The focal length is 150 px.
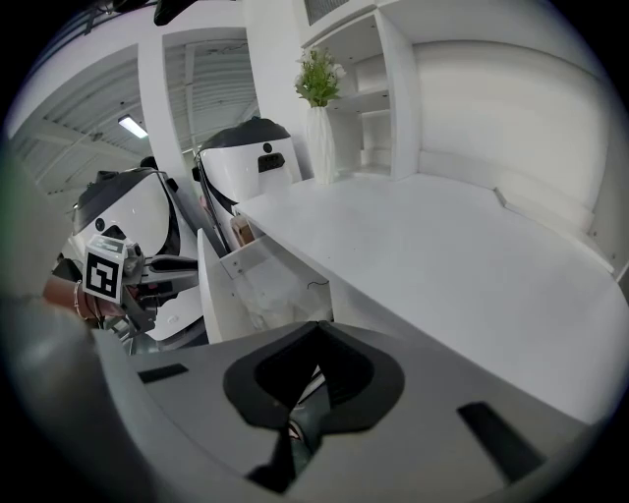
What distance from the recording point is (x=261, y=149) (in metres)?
0.631

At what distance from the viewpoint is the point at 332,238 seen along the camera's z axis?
0.176 m

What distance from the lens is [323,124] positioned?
30.7 centimetres

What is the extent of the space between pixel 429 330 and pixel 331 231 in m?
0.148

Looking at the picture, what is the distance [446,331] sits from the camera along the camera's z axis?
0.070 m

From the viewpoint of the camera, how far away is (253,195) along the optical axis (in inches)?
27.11

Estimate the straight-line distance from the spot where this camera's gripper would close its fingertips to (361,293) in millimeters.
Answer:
45

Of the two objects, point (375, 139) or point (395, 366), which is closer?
point (395, 366)

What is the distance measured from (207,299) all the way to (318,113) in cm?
44.6

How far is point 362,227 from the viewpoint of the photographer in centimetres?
18.7

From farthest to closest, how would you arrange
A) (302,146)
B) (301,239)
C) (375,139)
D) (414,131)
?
1. (302,146)
2. (375,139)
3. (414,131)
4. (301,239)

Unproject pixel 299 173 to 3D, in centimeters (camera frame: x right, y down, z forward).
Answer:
(-11.7, -48.7, 86.1)

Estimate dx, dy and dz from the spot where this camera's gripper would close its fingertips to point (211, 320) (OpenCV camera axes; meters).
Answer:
(-0.097, 0.015, 0.013)

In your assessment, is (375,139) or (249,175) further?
(249,175)

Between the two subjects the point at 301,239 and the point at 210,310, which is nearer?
the point at 210,310

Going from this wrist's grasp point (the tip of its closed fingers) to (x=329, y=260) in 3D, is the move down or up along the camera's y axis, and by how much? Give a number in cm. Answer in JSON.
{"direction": "up", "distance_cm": 4.4}

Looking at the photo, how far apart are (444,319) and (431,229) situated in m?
0.123

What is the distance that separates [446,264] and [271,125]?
929mm

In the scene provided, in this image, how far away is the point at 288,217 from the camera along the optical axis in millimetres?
249

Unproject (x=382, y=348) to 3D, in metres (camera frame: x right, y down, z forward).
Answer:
(0.034, 0.051, 0.067)

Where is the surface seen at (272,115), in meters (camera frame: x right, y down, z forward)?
(-0.359, -1.081, 0.909)

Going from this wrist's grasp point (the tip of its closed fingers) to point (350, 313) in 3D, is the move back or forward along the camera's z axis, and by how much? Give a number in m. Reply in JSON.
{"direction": "forward", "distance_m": 0.043}

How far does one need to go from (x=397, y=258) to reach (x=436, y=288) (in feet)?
0.146

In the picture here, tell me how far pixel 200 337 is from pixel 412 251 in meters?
1.071

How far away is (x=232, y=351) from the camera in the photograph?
6.0cm

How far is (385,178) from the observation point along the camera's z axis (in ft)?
1.228

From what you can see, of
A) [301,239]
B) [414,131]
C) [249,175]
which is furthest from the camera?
[249,175]
